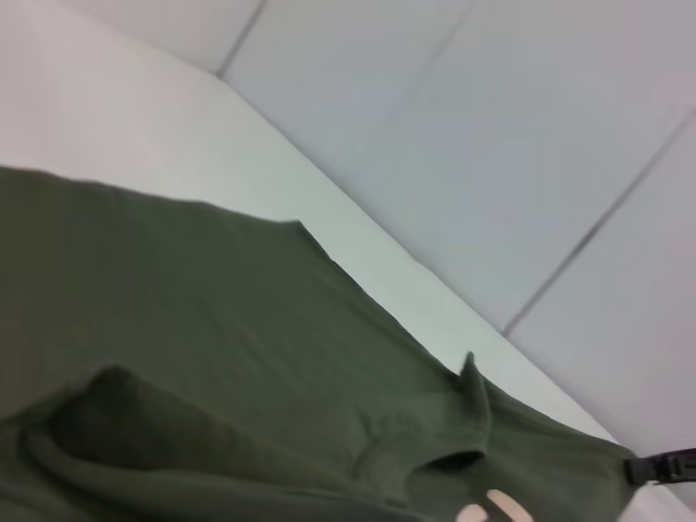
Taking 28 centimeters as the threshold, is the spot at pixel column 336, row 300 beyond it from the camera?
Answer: yes
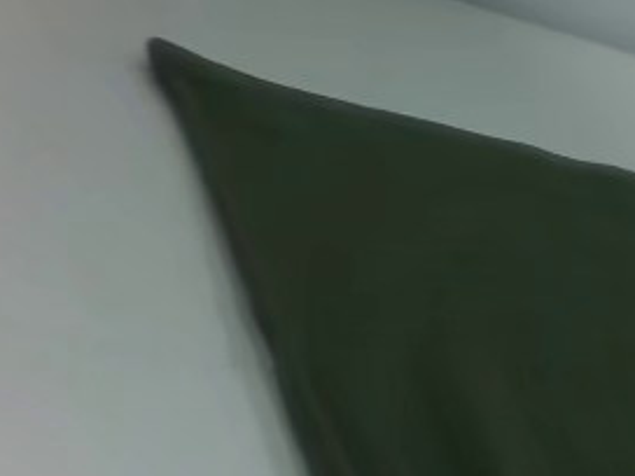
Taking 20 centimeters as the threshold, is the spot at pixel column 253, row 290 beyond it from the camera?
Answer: yes
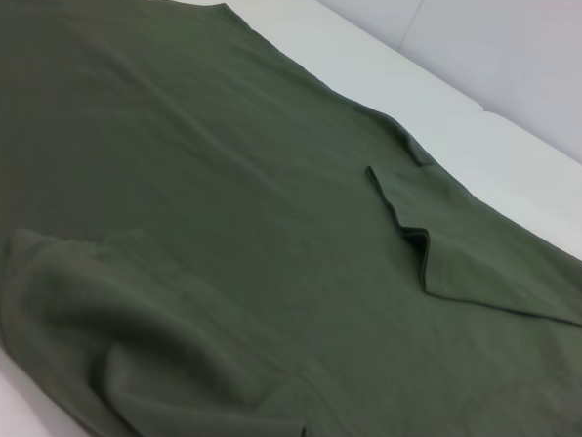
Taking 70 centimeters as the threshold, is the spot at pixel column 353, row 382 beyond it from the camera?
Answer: no
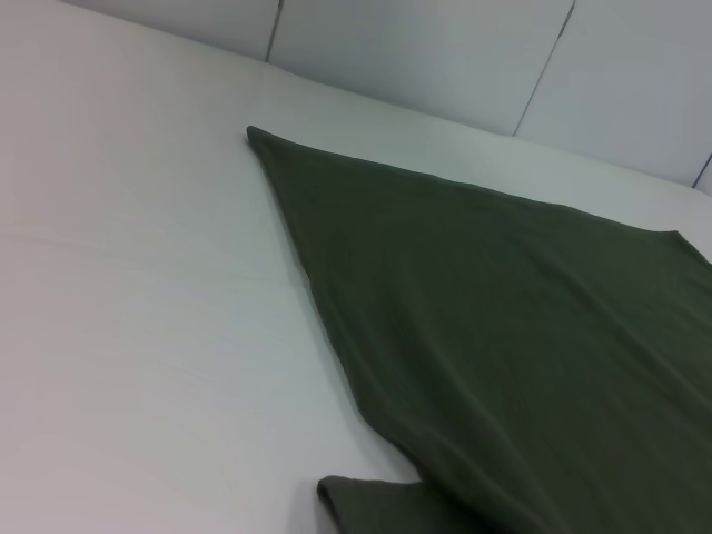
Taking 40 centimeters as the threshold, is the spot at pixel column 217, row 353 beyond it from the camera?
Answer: no
